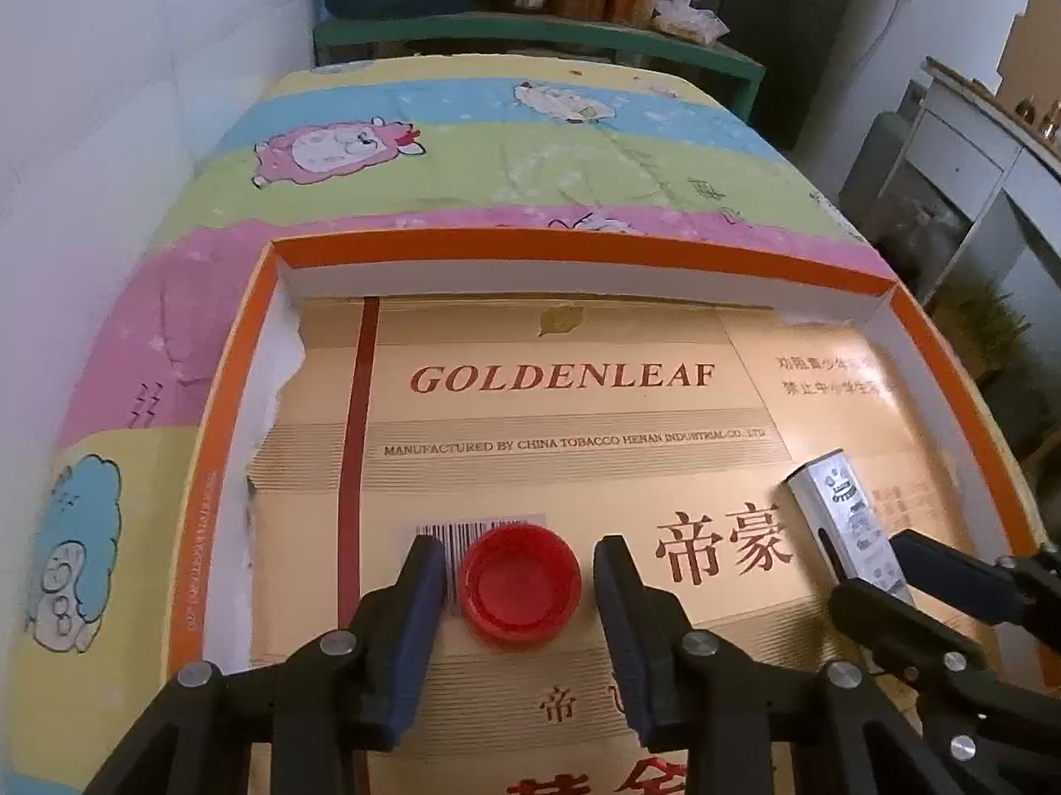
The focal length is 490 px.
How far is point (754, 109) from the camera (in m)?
1.549
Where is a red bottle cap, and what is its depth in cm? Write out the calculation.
Position in the image: (518, 577)
Opposite edges: (458, 583), (581, 583)
Apparent size = 581 − 458 = 123 px
Actual size ≈ 3.1 cm
Depth = focal length × actual size ÷ apparent size = 490 × 3.1 ÷ 123 = 12.3 cm
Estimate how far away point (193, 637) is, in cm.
8.9
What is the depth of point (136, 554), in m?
0.117
